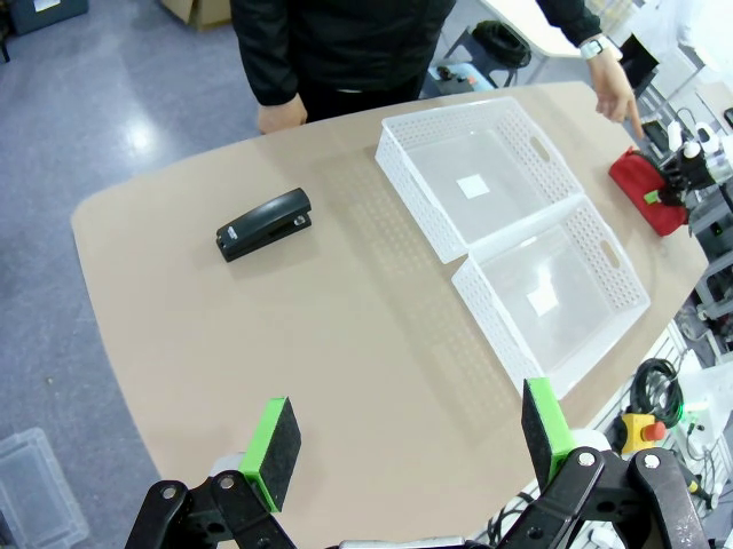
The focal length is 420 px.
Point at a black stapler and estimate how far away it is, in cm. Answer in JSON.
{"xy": [265, 224], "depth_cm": 46.0}
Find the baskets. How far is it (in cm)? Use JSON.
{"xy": [504, 326], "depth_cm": 48.6}
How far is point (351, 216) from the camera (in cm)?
55.1
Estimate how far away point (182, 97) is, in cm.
164.1
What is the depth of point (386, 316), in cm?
51.0
